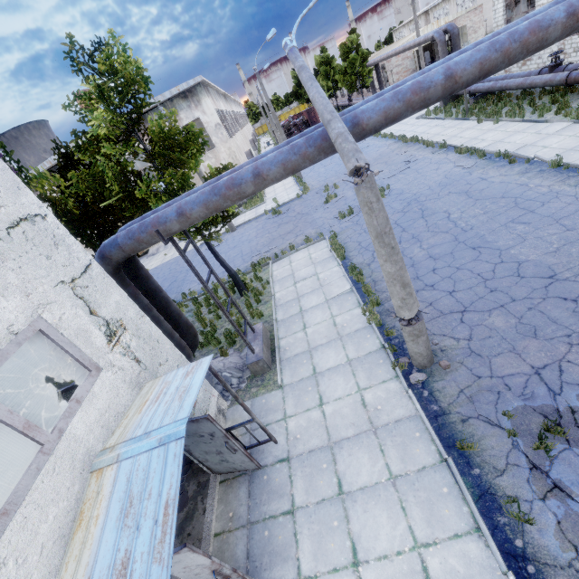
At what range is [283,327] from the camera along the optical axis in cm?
1034

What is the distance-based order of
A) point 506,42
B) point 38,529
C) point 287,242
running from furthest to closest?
point 287,242 > point 506,42 > point 38,529

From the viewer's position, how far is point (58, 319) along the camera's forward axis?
4680 millimetres

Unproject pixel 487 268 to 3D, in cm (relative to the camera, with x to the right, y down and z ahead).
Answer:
(574, -62, 841)

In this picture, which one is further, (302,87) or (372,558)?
(302,87)

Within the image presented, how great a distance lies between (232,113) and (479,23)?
33.6 metres

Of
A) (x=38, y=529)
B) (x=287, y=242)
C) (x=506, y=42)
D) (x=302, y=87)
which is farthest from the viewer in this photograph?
(x=302, y=87)

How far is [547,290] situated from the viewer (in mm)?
7012

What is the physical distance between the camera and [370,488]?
538cm

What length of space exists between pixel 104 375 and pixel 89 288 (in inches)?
67.5

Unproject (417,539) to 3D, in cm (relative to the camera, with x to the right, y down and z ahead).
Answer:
(203, 396, 458)

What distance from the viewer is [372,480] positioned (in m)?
5.47

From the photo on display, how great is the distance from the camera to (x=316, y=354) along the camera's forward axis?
8633 millimetres

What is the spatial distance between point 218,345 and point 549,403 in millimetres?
9493

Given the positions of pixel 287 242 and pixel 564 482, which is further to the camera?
pixel 287 242

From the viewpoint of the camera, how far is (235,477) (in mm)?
6691

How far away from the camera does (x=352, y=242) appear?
42.9 feet

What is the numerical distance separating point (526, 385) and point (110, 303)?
27.5ft

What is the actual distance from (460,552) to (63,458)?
5830mm

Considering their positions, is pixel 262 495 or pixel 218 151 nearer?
pixel 262 495

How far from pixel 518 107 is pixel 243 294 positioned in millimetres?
18730

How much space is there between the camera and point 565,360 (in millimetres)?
5668

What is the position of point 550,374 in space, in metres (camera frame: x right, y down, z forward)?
(5.04, 1.65, 5.59)
